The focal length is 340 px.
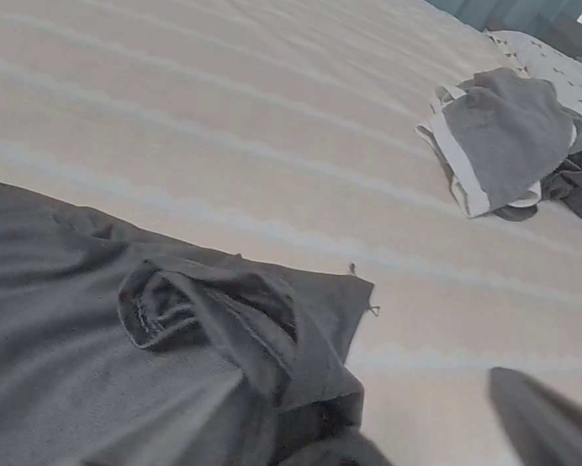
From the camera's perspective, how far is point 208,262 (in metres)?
0.203

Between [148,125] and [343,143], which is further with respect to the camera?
[343,143]

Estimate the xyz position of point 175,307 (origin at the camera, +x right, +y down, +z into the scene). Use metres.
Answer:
(-0.053, 0.034, 0.157)

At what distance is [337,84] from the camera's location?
38.3 cm

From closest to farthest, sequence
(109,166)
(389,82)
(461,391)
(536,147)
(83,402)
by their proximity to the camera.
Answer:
(83,402) → (461,391) → (109,166) → (536,147) → (389,82)

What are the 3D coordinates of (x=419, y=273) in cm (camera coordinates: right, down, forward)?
(9.9, 3.3, 25.5)

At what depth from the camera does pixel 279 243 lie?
0.236 metres

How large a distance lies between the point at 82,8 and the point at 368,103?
13.91 inches

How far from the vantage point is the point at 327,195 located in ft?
0.899

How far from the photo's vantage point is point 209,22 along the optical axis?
0.380 metres

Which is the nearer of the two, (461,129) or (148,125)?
(148,125)

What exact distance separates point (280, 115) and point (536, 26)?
1.641 metres

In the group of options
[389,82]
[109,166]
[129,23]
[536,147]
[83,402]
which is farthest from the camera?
[389,82]

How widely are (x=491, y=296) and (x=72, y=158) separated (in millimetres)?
345

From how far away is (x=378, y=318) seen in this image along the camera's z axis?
22.3 cm

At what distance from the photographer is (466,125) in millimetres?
355

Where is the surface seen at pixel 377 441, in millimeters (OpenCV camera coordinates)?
(44, 119, 175)

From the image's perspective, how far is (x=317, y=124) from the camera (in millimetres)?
325

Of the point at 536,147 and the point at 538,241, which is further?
the point at 538,241

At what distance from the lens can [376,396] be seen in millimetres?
191

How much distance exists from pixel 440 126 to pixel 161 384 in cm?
37.5

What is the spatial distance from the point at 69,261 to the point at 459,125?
1.287ft

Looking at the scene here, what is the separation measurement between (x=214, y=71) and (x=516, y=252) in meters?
0.364
